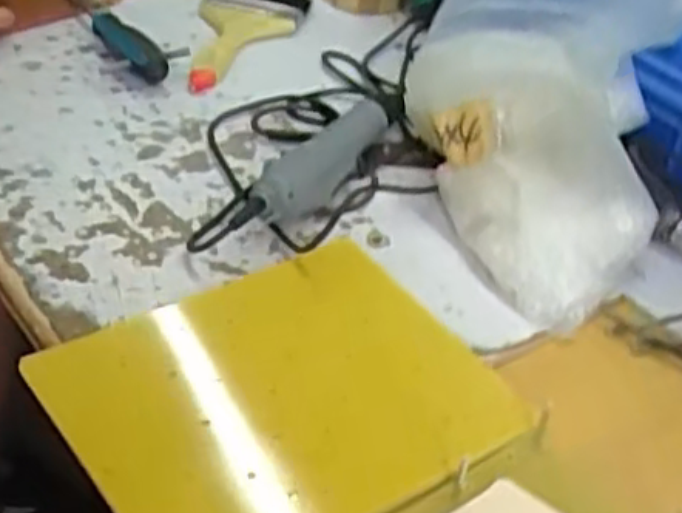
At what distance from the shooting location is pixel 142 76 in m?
0.830

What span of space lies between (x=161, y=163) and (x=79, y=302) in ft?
0.564

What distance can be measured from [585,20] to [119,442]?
445 mm

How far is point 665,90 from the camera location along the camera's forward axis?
727mm

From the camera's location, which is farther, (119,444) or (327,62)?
(327,62)

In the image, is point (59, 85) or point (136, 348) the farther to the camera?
point (59, 85)

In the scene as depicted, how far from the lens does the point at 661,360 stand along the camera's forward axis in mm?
634

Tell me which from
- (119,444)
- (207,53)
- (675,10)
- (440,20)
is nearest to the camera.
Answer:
(119,444)

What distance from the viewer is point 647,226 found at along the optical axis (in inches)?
26.73

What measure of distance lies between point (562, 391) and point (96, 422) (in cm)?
27.7

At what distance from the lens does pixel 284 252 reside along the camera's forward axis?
2.254 feet

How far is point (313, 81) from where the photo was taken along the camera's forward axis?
2.867ft

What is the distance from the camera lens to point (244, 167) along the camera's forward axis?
741 millimetres

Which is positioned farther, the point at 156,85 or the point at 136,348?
the point at 156,85

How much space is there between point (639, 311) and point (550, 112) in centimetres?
15.2

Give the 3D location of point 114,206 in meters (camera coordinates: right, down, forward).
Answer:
(-0.163, -0.036, 0.694)

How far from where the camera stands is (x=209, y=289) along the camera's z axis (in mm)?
627

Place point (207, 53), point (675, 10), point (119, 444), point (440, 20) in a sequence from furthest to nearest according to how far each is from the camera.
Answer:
point (207, 53) > point (440, 20) > point (675, 10) > point (119, 444)

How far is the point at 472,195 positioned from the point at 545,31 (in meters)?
0.131

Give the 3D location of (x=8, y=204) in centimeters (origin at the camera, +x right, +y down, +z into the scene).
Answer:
(-23.6, -3.6, 67.8)

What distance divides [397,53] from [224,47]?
0.549 ft

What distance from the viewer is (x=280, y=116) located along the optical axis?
2.684 feet

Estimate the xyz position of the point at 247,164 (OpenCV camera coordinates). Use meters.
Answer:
(-0.072, -0.070, 0.746)
